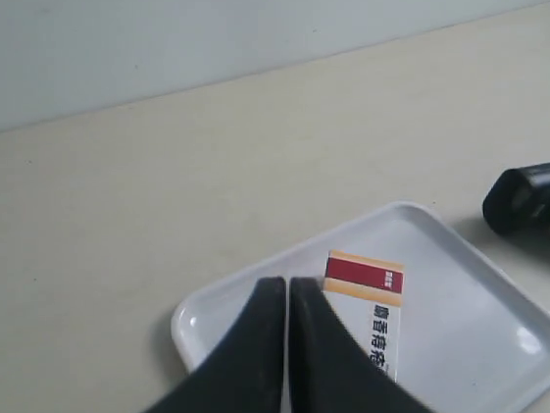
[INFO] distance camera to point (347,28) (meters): 0.679
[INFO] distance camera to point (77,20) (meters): 0.501
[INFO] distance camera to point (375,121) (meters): 0.575
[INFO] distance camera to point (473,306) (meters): 0.388
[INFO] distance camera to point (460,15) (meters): 0.770
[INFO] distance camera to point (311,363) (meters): 0.080
